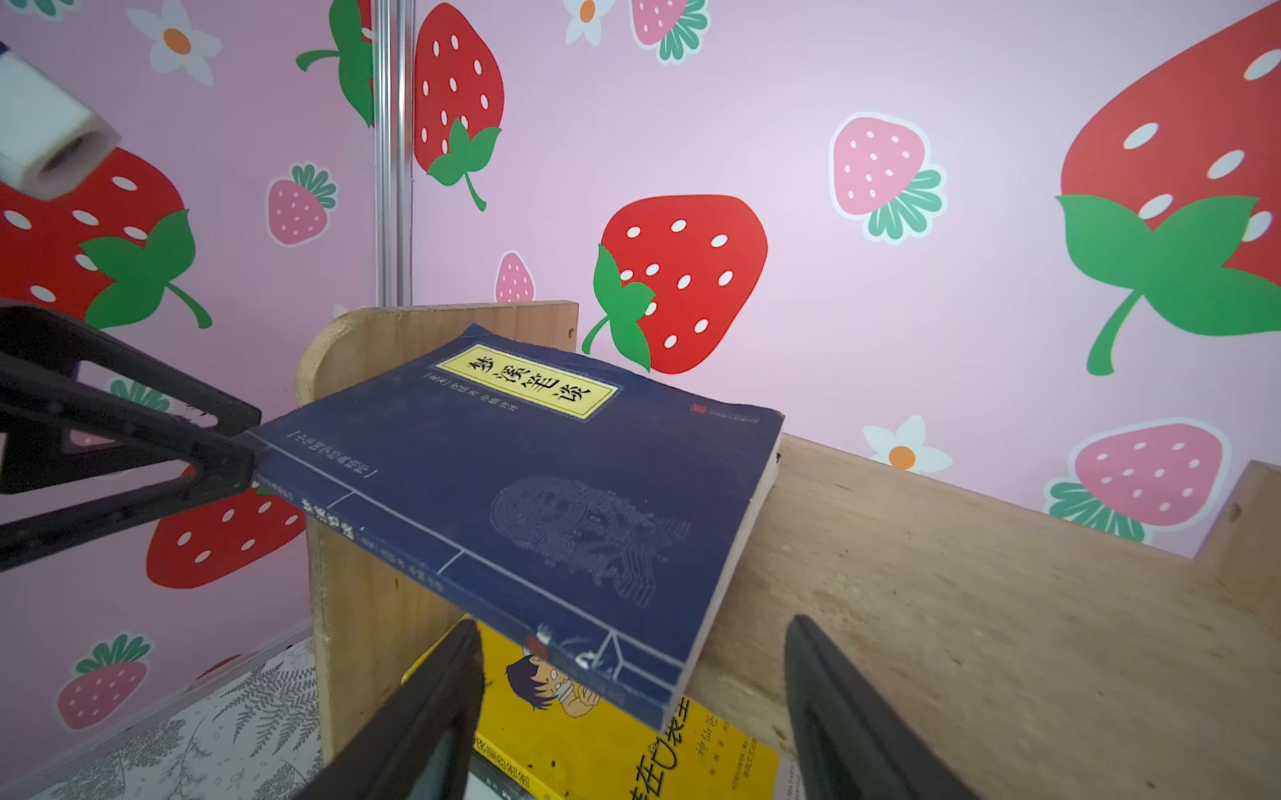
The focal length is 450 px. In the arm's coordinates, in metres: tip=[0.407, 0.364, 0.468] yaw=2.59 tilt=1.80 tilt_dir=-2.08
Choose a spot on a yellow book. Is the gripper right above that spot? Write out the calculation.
Yellow book: pixel (692, 755)
Where the gripper would land: (622, 680)
Offset right in the picture ~ 0.061 m
Offset up in the picture ~ 0.118 m (measured parallel to the ground, though from here the point appears below the landing spot)
Picture right, in the arm's axes = (cos(yaw), sin(yaw)) = (cos(2.59), sin(2.59)) = (-0.852, 0.524)
Picture up, in the arm's axes = (-sin(yaw), cos(yaw)) = (-0.524, -0.852)
Move = offset right * picture right + offset up * picture up = 0.061 * (-0.852, 0.524) + 0.118 * (-0.524, -0.852) = (-0.114, -0.069) m
Target = tip + move = (0.407, 0.364) + (-0.114, -0.069) = (0.293, 0.295) m
Length of the move = sqrt((-0.114)**2 + (-0.069)**2) = 0.133 m
Lined up (within 0.02 m)? 0.133 >= 0.02, so no
